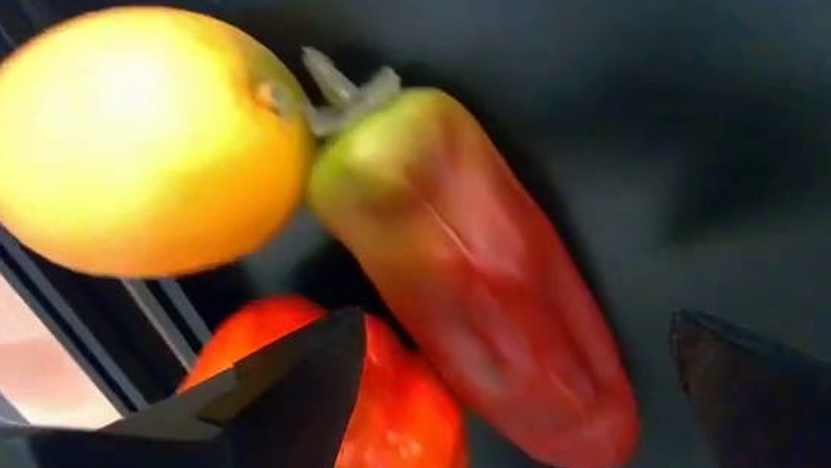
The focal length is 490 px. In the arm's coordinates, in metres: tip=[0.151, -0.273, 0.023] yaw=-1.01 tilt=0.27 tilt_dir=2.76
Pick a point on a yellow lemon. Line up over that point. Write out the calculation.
Yellow lemon: pixel (145, 136)
Going straight down, the gripper lands at: (530, 308)
Offset right in the image: about -0.073 m
Offset up in the image: about 0.044 m
Image right, in the arm's axes = (cos(yaw), sin(yaw)) = (cos(-1.01), sin(-1.01)) = (0.532, -0.847)
Image up, in the arm's axes = (-sin(yaw), cos(yaw)) = (0.847, 0.532)
Move = offset right * image right + offset up * image up = -0.073 * (0.532, -0.847) + 0.044 * (0.847, 0.532) = (-0.002, 0.085) m
Target = tip + move = (0.151, -0.273) + (-0.002, 0.085) = (0.149, -0.188) m
Length of the move = sqrt((-0.002)^2 + 0.085^2) = 0.085 m
Lined up before moving (within 0.02 m)? 0.085 >= 0.02, so no
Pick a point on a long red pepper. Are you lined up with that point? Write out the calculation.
Long red pepper: pixel (469, 278)
Going straight down, the gripper lands at: (530, 308)
Offset right in the image: about -0.014 m
Offset up in the image: about 0.009 m
Image right, in the arm's axes = (cos(yaw), sin(yaw)) = (cos(-1.01), sin(-1.01)) = (0.532, -0.847)
Image up, in the arm's axes = (-sin(yaw), cos(yaw)) = (0.847, 0.532)
Move = offset right * image right + offset up * image up = -0.014 * (0.532, -0.847) + 0.009 * (0.847, 0.532) = (0.000, 0.017) m
Target = tip + move = (0.151, -0.273) + (0.000, 0.017) = (0.151, -0.256) m
Length of the move = sqrt(0.000^2 + 0.017^2) = 0.017 m
Lined up (within 0.02 m)? 0.017 < 0.02, so yes
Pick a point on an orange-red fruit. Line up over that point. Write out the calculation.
Orange-red fruit: pixel (395, 414)
Going straight down, the gripper lands at: (530, 308)
Offset right in the image: about -0.032 m
Offset up in the image: about -0.031 m
Image right, in the arm's axes = (cos(yaw), sin(yaw)) = (cos(-1.01), sin(-1.01)) = (0.532, -0.847)
Image up, in the arm's axes = (-sin(yaw), cos(yaw)) = (0.847, 0.532)
Move = offset right * image right + offset up * image up = -0.032 * (0.532, -0.847) + (-0.031) * (0.847, 0.532) = (-0.043, 0.011) m
Target = tip + move = (0.151, -0.273) + (-0.043, 0.011) = (0.108, -0.262) m
Length of the move = sqrt((-0.043)^2 + 0.011^2) = 0.044 m
Lined up before moving (within 0.02 m)? 0.044 >= 0.02, so no
